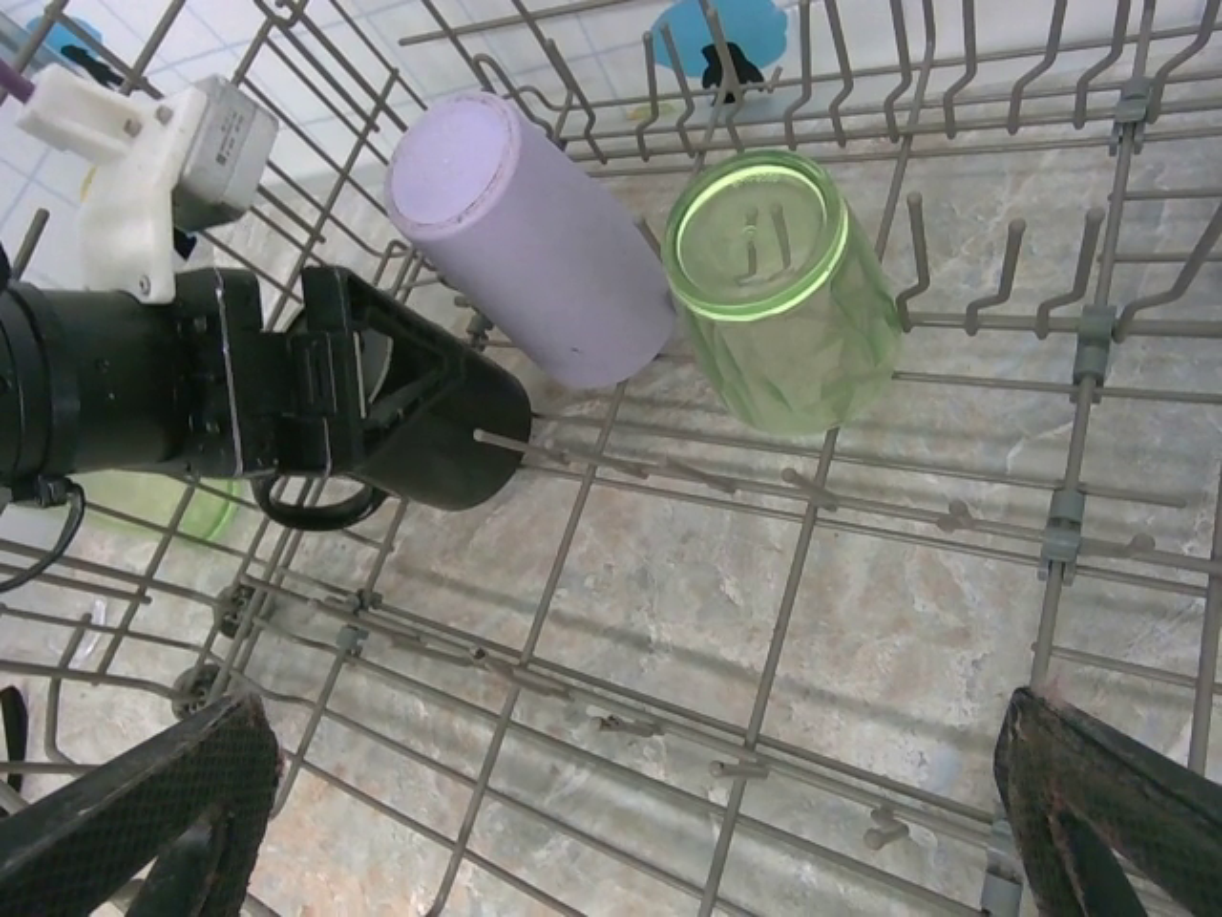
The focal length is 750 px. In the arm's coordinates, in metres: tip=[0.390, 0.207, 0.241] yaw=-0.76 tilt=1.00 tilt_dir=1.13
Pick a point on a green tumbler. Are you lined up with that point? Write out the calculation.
Green tumbler: pixel (778, 285)
Where the gripper would land, going straight down: (892, 801)
Offset right in the image ≈ 0.004 m
Offset up in the image ≈ 0.150 m
Image right, in the arm's axes = (cos(yaw), sin(yaw)) = (cos(-0.76), sin(-0.76)) = (0.725, -0.689)
Image up, in the arm's axes = (-sin(yaw), cos(yaw)) = (0.689, 0.725)
Move = offset right × image right + offset up × image up = 0.004 × (0.725, -0.689) + 0.150 × (0.689, 0.725) = (0.106, 0.106) m
New position = tip + move = (0.390, 0.207) + (0.106, 0.106) = (0.496, 0.313) m
Distance to move = √(0.106² + 0.106²) = 0.150 m
Lined up (within 0.02 m)? 0.150 ≥ 0.02, so no
